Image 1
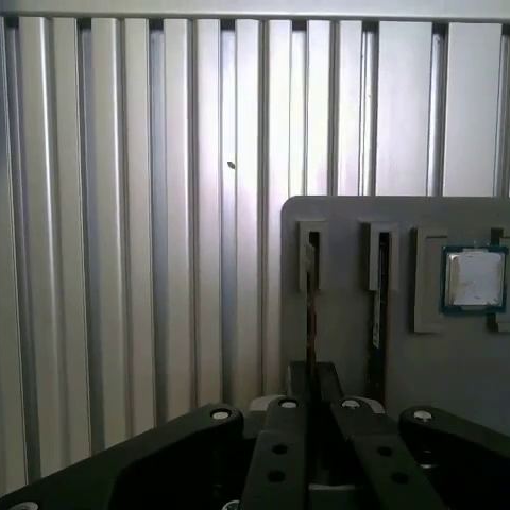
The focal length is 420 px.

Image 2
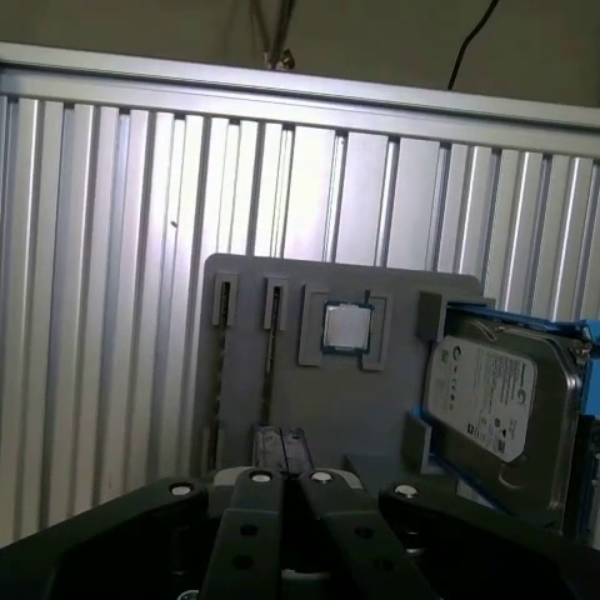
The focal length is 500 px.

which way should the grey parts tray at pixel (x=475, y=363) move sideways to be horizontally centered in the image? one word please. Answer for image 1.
left
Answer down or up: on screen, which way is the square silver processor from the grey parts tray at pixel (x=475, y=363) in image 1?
up
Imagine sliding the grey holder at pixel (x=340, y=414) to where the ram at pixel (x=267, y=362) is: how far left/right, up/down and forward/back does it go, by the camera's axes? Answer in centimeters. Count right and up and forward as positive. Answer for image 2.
[-5.5, +4.1, -1.1]
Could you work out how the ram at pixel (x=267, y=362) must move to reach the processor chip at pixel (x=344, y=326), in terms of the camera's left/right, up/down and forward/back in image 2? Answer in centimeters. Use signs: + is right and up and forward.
[+5.4, +2.6, -0.7]
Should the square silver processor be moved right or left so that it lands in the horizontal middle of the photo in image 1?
left
